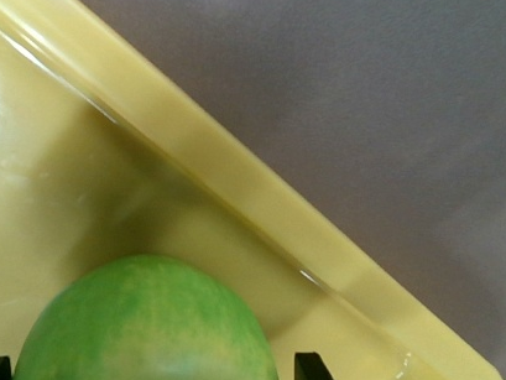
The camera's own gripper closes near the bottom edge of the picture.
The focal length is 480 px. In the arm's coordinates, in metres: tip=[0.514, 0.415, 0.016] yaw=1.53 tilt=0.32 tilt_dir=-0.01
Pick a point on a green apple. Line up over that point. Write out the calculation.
Green apple: at (147, 365)
Going straight down, the gripper lands at: (156, 328)
Gap right in the picture ≈ 0.001 m
Gap up in the picture ≈ 0.038 m, ignoring height (the point only appears below the landing spot because of the viewpoint)
Picture right, in the arm's axes = (cos(yaw), sin(yaw)) = (cos(1.53), sin(1.53)) = (0.041, 0.999)
Picture up, in the arm's axes = (-sin(yaw), cos(yaw)) = (-0.999, 0.041)
Move = gap right × picture right + gap up × picture up = 0.001 × (0.041, 0.999) + 0.038 × (-0.999, 0.041) = (-0.038, 0.003) m
Target = tip + move = (0.514, 0.415) + (-0.038, 0.003) = (0.476, 0.418) m
Distance to move = √((-0.038)² + 0.003²) = 0.038 m
Lined up before moving (within 0.02 m)? 0.038 ≥ 0.02, so no
